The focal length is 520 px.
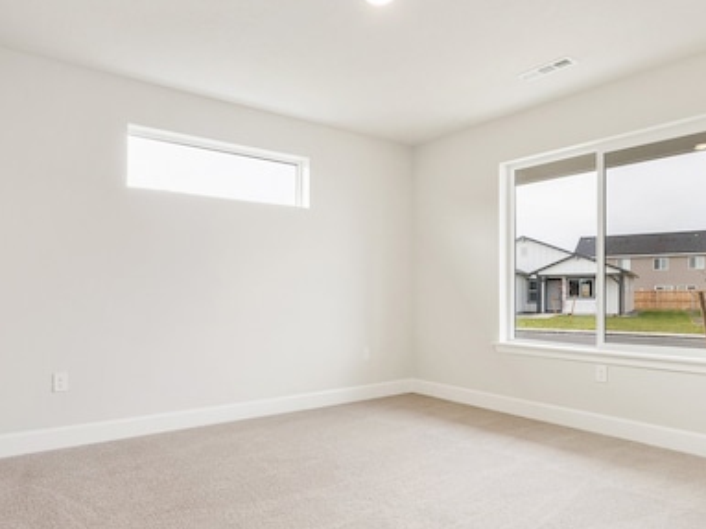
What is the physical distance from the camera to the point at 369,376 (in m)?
4.90

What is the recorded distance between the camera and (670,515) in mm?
2359

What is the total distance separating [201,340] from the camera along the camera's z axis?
382 centimetres

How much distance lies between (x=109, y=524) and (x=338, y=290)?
289cm

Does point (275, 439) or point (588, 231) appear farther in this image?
point (588, 231)

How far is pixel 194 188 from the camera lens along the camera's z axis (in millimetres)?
3923

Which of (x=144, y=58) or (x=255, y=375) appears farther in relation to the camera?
(x=255, y=375)

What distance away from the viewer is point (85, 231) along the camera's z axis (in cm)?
333

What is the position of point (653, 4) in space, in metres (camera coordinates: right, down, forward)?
(1.50, -1.30, 2.85)

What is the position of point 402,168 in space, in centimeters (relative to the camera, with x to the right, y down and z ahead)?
(47, -93, 530)

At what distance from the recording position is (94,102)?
3.43 m

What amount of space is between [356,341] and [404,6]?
287 cm

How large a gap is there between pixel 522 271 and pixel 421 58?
82.5 inches

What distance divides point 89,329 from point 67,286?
1.00 feet

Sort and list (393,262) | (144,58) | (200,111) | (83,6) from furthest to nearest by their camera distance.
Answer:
(393,262)
(200,111)
(144,58)
(83,6)

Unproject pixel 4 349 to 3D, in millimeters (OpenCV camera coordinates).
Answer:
(-2112, 517, 3003)

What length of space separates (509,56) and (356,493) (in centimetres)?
274

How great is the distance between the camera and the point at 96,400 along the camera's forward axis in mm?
3306

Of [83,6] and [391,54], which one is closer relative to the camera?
[83,6]

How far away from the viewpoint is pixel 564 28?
308 cm

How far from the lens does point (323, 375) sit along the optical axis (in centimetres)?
455

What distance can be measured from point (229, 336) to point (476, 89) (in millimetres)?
2579

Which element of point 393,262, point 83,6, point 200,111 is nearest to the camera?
point 83,6
